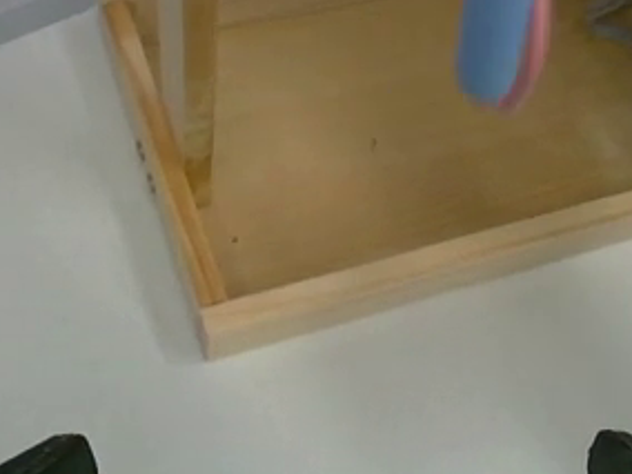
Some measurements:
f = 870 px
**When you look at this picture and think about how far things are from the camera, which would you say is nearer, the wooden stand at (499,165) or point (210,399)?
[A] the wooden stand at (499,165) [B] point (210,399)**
B

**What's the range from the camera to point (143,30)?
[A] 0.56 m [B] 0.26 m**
A

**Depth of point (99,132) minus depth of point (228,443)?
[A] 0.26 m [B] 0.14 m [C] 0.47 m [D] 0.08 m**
D

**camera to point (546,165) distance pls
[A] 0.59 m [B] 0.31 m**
A

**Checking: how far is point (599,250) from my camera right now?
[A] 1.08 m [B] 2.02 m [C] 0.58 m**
C

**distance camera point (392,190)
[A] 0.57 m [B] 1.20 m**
A

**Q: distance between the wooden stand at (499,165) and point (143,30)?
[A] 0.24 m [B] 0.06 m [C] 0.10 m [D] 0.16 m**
A

